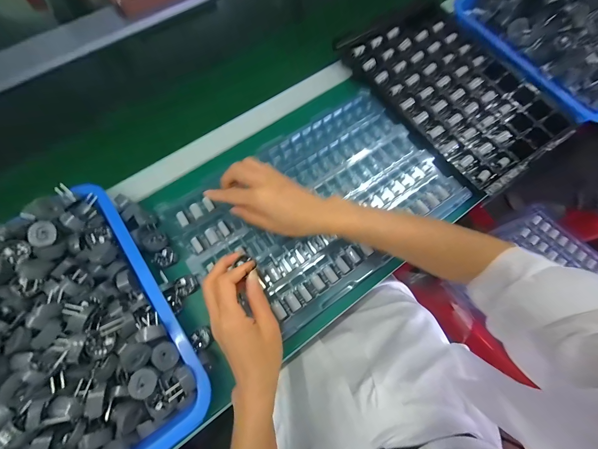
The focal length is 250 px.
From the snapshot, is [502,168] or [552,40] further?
[552,40]

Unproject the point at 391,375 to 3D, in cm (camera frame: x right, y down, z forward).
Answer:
(14.1, 22.9, 38.4)

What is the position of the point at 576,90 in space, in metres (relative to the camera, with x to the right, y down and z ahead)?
(0.458, -0.221, 0.416)

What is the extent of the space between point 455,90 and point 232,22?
3.354 ft

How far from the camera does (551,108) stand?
15.55 inches

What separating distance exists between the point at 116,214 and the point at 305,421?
1.260ft

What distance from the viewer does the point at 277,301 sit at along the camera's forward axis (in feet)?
1.014

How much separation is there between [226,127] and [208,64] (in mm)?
889

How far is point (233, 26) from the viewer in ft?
3.425

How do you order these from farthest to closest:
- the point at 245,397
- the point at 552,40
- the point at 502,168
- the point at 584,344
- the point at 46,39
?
the point at 46,39 > the point at 552,40 > the point at 502,168 > the point at 245,397 > the point at 584,344

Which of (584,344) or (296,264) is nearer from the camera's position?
(584,344)

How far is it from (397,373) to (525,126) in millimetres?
432

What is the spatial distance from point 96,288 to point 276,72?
3.428ft

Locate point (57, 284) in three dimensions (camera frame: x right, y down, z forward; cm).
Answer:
(-27.0, 6.7, 28.2)

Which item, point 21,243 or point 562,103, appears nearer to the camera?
point 21,243

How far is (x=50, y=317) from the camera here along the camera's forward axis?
0.271 meters

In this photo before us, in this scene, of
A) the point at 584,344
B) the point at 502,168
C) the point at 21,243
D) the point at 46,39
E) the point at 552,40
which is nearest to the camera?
the point at 584,344

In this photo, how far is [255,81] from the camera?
3.652ft

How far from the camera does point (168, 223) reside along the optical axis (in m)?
0.335

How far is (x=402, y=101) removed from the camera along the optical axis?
16.00 inches

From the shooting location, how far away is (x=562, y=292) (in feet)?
0.699

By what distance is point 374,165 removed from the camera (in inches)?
14.52

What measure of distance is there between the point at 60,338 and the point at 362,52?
0.565 meters
